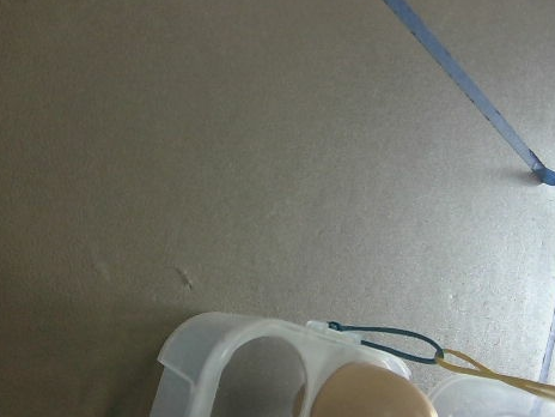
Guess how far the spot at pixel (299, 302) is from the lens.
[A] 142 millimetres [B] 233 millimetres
[B]
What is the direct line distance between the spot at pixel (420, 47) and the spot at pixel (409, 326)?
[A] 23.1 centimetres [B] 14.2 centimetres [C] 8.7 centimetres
[B]
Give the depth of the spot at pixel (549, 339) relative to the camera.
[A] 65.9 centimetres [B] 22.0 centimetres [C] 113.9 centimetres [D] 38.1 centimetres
[D]
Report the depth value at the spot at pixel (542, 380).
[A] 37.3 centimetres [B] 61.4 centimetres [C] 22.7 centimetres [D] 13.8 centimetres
[A]
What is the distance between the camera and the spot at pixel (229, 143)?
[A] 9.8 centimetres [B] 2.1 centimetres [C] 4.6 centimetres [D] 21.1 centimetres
[D]
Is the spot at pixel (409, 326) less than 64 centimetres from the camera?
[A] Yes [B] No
[A]
